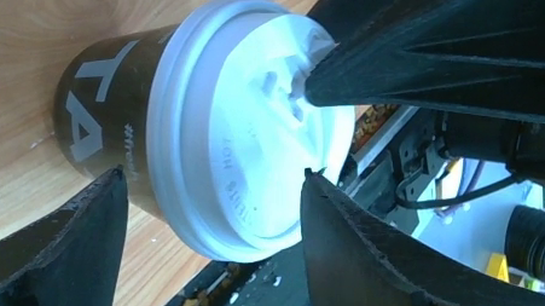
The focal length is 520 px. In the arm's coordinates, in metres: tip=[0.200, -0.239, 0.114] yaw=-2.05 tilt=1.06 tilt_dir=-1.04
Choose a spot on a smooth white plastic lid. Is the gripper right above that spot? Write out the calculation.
Smooth white plastic lid: at (239, 134)
Spot straight below the gripper: (213, 180)
Offset right in the picture ≈ 0.009 m
Offset up in the picture ≈ 0.013 m
Picture right, in the arm's axes = (cos(yaw), sin(yaw)) = (cos(-2.05), sin(-2.05)) = (-0.461, -0.887)
Picture up, in the arm's axes = (-sin(yaw), cos(yaw)) = (0.887, -0.461)
Move = offset right × picture right + offset up × picture up = 0.009 × (-0.461, -0.887) + 0.013 × (0.887, -0.461) = (0.007, -0.014) m
Target = tip + move = (0.200, -0.239) + (0.007, -0.014) = (0.207, -0.253) m
Distance to move = √(0.007² + (-0.014)²) = 0.016 m
Lined up (within 0.02 m)? 0.016 < 0.02, so yes
